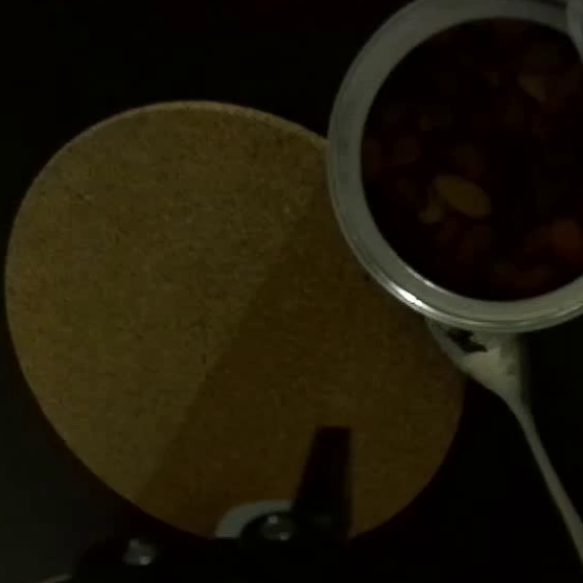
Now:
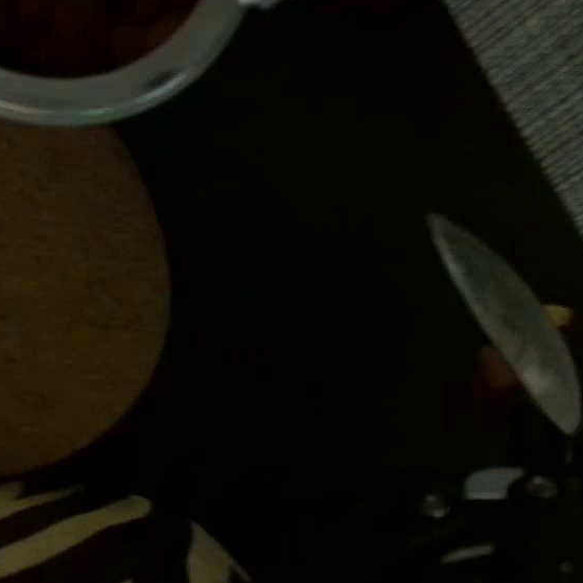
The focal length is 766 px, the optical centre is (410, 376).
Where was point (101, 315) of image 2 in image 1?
[397, 438]
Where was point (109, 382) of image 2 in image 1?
[381, 492]
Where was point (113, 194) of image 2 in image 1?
[441, 351]
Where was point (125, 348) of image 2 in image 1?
[405, 468]
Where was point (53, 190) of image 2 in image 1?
[399, 340]
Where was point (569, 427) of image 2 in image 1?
on the gripper
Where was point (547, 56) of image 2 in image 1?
out of view
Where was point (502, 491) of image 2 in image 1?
on the gripper
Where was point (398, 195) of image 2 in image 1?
out of view
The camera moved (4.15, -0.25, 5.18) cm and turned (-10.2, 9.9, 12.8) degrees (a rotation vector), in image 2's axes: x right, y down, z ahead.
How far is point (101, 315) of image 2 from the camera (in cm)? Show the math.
Same point in image 1: (397, 438)
Lens distortion: small
Without the rotation = (397, 438) rotated by (10.2, -9.9, -12.8) degrees = (263, 318)
Shift in x = 263 − 101 = 162 px
Pixels from centre = 263 − 410 = -147 px
Depth = (focal length × move right − pixels from centre × move ahead) ÷ shift = (766 × 4.15 − (-147) × 5.18) ÷ 162 = (3178.9 − (-761.46)) ÷ 162 = 3940.36 ÷ 162 = 24.3 cm
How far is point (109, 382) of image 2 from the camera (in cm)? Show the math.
Same point in image 1: (381, 492)
Lens distortion: small
Without the rotation = (381, 492) rotated by (10.2, -9.9, -12.8) degrees = (260, 375)
Shift in x = 260 − 109 = 151 px
Pixels from centre = 260 − 410 = -150 px
Depth = (focal length × move right − pixels from centre × move ahead) ÷ shift = (766 × 4.15 − (-150) × 5.18) ÷ 151 = (3178.9 − (-777)) ÷ 151 = 3955.9 ÷ 151 = 26.2 cm
